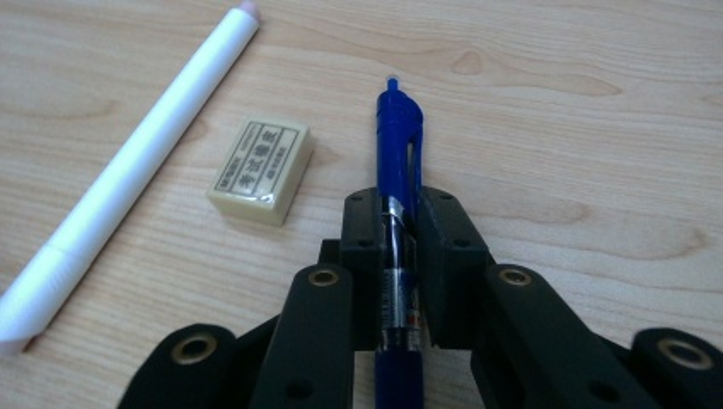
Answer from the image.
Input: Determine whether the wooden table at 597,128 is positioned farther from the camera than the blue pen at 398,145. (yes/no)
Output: yes
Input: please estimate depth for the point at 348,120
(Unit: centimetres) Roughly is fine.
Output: 14 centimetres
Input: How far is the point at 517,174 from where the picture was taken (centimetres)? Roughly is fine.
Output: 12 centimetres
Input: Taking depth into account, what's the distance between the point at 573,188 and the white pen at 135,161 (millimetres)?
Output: 143 millimetres
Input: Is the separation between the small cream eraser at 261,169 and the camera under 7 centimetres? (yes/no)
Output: no
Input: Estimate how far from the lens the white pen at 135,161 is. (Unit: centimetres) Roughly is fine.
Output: 12 centimetres
